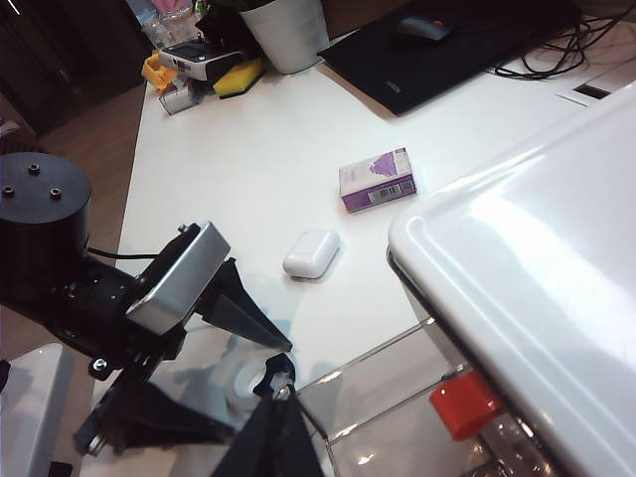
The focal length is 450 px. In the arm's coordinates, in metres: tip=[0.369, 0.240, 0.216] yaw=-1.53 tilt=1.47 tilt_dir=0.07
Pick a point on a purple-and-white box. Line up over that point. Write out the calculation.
Purple-and-white box: at (374, 181)
Going straight down, the gripper lands: below the image
Error right in the image ~ 0.004 m
Error up in the image ~ 0.339 m
Image right, in the arm's axes = (cos(yaw), sin(yaw)) = (cos(-1.53), sin(-1.53)) = (0.041, -0.999)
Image up, in the arm's axes = (-sin(yaw), cos(yaw)) = (0.999, 0.041)
Move = error right * image right + error up * image up = 0.004 * (0.041, -0.999) + 0.339 * (0.999, 0.041) = (0.339, 0.010) m
Goal = tip + move = (0.369, 0.240) + (0.339, 0.010) = (0.708, 0.250) m
Length of the move = sqrt(0.339**2 + 0.010**2) = 0.339 m
Lined up to begin with (within 0.02 m)? 0.339 >= 0.02, so no
